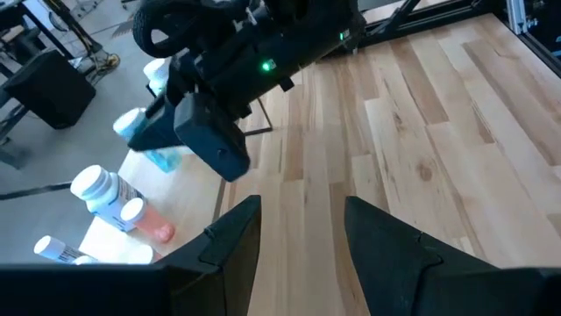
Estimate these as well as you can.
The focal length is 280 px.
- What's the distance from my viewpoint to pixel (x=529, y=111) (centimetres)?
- It's 45 cm away.
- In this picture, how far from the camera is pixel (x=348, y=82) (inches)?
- 25 in or so.
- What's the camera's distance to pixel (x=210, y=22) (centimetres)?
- It's roughly 18 cm from the lens.
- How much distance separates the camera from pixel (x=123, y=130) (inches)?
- It's 9 in away.
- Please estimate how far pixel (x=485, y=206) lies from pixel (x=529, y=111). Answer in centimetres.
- Looks like 20 cm.
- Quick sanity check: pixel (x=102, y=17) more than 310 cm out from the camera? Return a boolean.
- true
